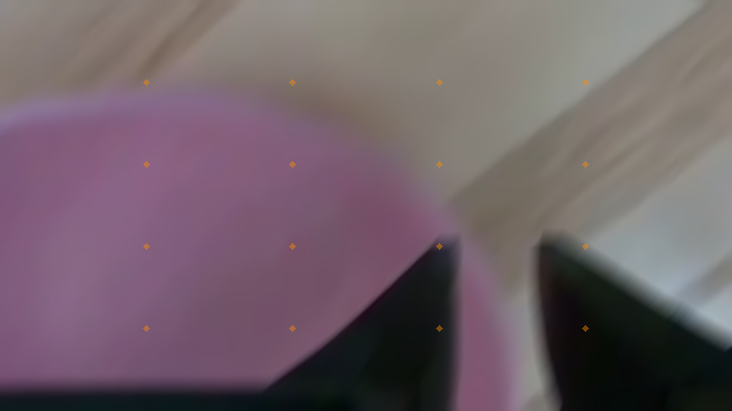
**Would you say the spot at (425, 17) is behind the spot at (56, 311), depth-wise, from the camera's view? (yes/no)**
no

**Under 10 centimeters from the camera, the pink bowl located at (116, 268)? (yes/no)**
no

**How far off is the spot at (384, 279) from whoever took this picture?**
20.7 centimeters

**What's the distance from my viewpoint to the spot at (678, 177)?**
20.0 centimeters

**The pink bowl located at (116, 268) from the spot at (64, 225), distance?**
2.0 centimeters

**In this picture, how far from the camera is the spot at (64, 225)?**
18.9 centimeters

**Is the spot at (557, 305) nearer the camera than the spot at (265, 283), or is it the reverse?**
the spot at (557, 305)

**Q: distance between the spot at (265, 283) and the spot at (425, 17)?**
10.0 centimeters

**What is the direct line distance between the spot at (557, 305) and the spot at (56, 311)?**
17.2 centimeters

